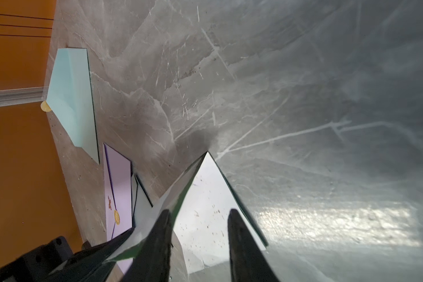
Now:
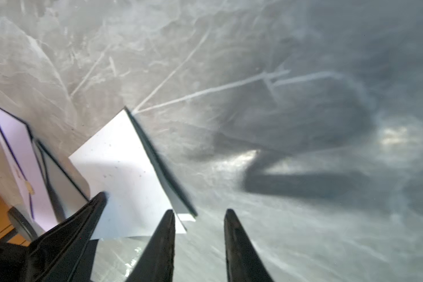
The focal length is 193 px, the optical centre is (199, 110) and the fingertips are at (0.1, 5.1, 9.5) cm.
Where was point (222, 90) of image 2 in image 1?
[299, 134]
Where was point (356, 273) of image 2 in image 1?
out of view
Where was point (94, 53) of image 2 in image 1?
[201, 110]
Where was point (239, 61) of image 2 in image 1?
[311, 114]
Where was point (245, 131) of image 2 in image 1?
[319, 166]
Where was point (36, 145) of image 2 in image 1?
[134, 179]
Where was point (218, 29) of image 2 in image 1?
[295, 95]
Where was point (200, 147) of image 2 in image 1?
[280, 179]
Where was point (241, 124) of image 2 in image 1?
[315, 161]
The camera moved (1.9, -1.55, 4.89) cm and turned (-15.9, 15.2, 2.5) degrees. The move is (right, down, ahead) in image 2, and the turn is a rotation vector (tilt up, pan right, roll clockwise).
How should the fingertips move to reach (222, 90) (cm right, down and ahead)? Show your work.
Same point in image 1: (299, 134)
Lens distortion: small
Without the rotation = (299, 134) rotated by (15.9, -15.2, -2.5) degrees = (241, 77)
Parallax in x = 241 − 222 = 19 px
Pixels from centre = 241 − 199 = 42 px
Depth = (focal length × move right − pixels from centre × move ahead) / parallax = (193 × 1.9 − 42 × 4.89) / 19 = (366.7 − 205.38) / 19 = 161.32 / 19 = 8.5 cm
Right of the camera = (x − centre x) × depth / focal length = (222 − 199) × 8.5 / 193 = 1.0 cm
Down from the camera = (y − centre y) × depth / focal length = (90 − 110) × 8.5 / 193 = -0.9 cm
Offset = (right, down, depth) − fingertips = (1.0, -0.9, 8.5) − (0.1, 5.1, 9.5) = (0.9, -6.0, -1.0) cm
Between the fingers? no
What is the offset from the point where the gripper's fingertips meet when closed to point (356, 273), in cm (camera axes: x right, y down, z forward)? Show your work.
Same point in image 1: out of view, so can't triangulate
Depth by eye ≈ 9.2 cm
Right of the camera ≈ 7.5 cm
Down from the camera ≈ 7.2 cm
Offset = (right, down, depth) − fingertips = (7.5, 7.2, 9.2) − (0.1, 5.1, 9.5) = (7.4, 2.1, -0.3) cm
Between the fingers? no
